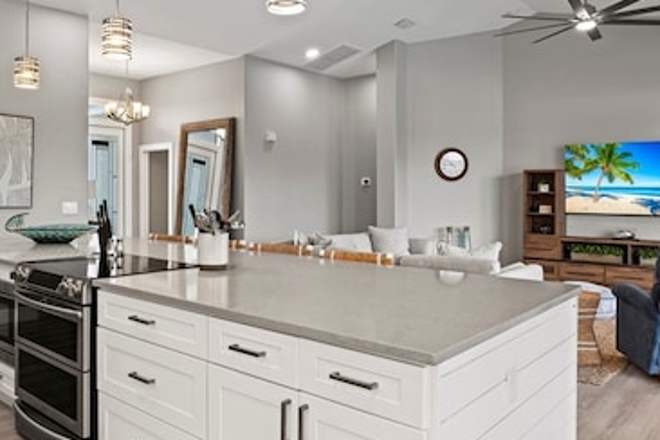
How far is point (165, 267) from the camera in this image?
2.78m

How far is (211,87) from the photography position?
7903mm

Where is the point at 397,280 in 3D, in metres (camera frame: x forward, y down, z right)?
(2.62, 0.26, 0.28)

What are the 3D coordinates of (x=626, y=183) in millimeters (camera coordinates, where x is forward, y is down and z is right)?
(7732, -474, 3609)

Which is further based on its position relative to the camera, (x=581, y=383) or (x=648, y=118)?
(x=648, y=118)

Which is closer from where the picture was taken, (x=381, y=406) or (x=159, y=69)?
(x=381, y=406)

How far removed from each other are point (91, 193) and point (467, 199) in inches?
233

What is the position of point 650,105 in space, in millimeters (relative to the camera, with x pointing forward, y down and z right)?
(7682, -1423, 3878)

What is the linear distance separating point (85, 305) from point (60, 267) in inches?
16.9

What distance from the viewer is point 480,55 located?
338 inches

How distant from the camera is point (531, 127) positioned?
8.44 meters

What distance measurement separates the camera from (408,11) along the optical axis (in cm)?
701

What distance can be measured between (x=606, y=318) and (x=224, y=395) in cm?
467

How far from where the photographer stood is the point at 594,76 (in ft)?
26.2

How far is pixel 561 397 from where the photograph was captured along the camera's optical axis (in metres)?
2.35

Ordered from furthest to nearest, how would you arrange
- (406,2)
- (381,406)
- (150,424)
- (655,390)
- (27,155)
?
(406,2)
(27,155)
(655,390)
(150,424)
(381,406)

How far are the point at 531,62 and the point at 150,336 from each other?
7.59m

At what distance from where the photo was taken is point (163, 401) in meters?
2.14

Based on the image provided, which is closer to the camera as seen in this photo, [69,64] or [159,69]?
[69,64]

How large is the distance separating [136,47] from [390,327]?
6.40 m

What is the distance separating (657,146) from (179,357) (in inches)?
283

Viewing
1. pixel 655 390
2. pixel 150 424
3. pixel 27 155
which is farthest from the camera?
pixel 27 155

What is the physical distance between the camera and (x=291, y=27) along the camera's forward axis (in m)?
6.78
